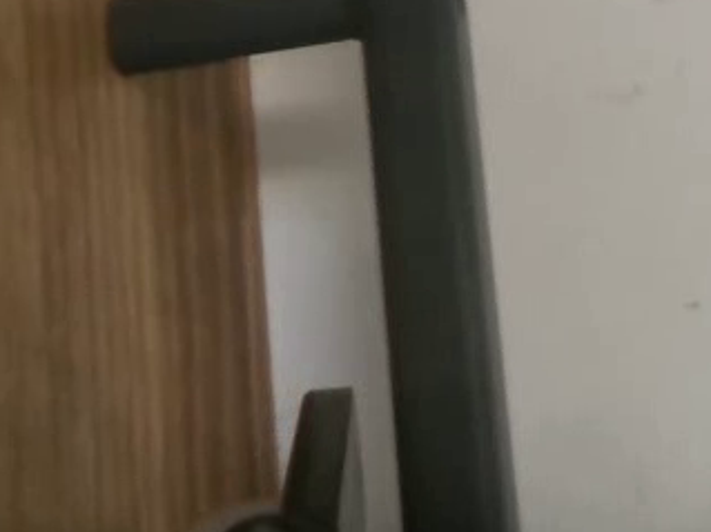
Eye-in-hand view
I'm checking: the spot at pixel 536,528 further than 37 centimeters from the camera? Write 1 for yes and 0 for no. 0
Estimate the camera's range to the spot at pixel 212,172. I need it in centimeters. 24.7
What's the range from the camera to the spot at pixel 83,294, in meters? 0.193
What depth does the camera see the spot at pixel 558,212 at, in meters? 0.257
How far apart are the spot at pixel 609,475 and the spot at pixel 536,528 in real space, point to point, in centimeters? 1.7
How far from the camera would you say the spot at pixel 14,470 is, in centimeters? 17.1
